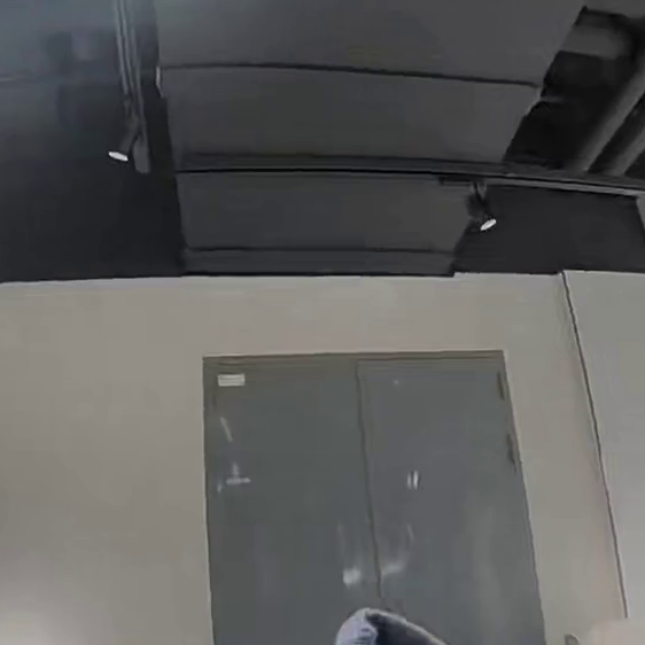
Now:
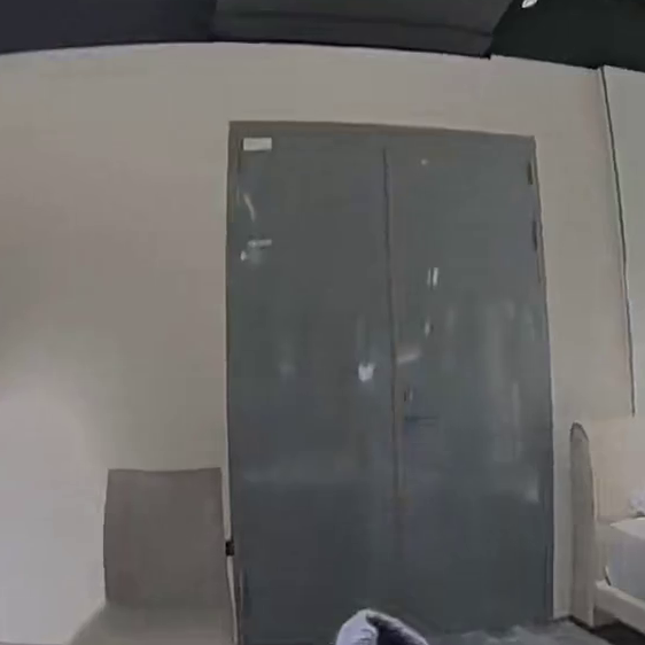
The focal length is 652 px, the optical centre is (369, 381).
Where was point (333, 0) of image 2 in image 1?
[298, 232]
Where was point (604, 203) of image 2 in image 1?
[576, 408]
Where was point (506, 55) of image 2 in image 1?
[469, 272]
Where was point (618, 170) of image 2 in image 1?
[587, 373]
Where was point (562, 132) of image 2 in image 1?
[529, 342]
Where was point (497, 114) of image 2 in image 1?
[464, 331]
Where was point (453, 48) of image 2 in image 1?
[417, 270]
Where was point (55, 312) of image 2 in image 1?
[36, 550]
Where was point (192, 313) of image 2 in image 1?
[174, 553]
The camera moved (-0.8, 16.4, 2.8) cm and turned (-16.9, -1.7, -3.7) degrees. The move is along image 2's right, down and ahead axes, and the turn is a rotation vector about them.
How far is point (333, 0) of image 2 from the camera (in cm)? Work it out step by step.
In image 1: (298, 232)
Lens distortion: too large to triangulate
Depth ≈ 254.5 cm
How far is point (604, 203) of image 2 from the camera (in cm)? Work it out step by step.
In image 1: (576, 408)
Lens distortion: too large to triangulate
Depth ≈ 301.2 cm
